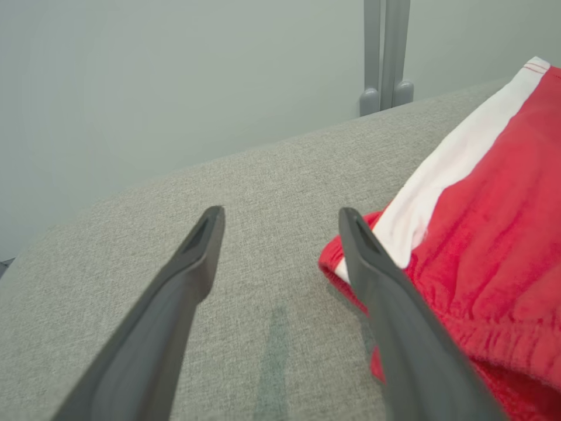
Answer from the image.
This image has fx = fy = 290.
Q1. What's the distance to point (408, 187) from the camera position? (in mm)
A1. approx. 162 mm

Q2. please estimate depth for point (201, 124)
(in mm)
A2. approx. 550 mm

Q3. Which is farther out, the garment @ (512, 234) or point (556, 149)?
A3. point (556, 149)

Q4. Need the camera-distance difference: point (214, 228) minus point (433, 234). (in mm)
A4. approx. -46 mm

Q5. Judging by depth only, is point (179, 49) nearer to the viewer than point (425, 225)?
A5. no

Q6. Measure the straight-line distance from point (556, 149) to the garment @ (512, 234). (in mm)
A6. approx. 81 mm

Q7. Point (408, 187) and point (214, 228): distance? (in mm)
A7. approx. 118 mm

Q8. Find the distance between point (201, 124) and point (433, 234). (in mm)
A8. approx. 503 mm

